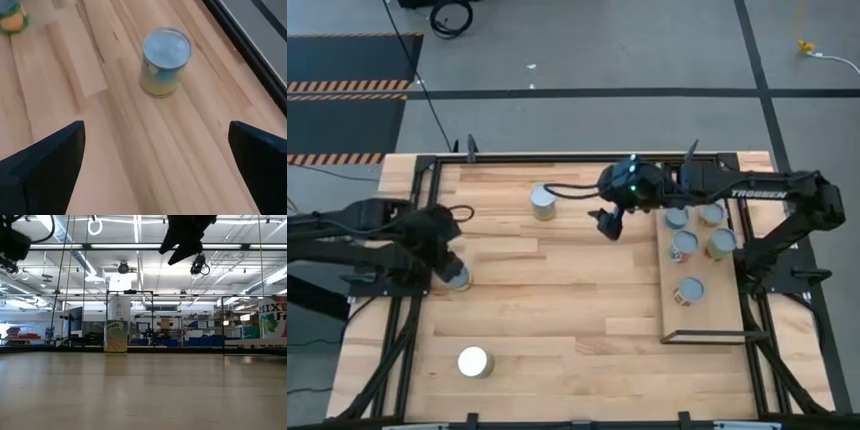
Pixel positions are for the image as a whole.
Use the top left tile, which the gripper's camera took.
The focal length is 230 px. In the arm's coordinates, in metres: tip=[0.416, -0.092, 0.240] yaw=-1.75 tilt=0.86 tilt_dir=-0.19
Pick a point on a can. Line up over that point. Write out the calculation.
Can: pixel (165, 61)
Spot straight below the gripper: (143, 185)
Error right in the picture ≈ 0.028 m
Error up in the picture ≈ 0.145 m
Picture right, in the arm's axes = (cos(yaw), sin(yaw)) = (cos(-1.75), sin(-1.75)) = (-0.178, -0.984)
Picture up, in the arm's axes = (-sin(yaw), cos(yaw)) = (0.984, -0.178)
Move = error right × picture right + error up × picture up = 0.028 × (-0.178, -0.984) + 0.145 × (0.984, -0.178) = (0.138, -0.053) m
New position = tip + move = (0.416, -0.092) + (0.138, -0.053) = (0.554, -0.145) m
Length of the move = √(0.138² + (-0.053)²) = 0.148 m
Lined up before the move (within 0.02 m)? 0.148 ≥ 0.02, so no
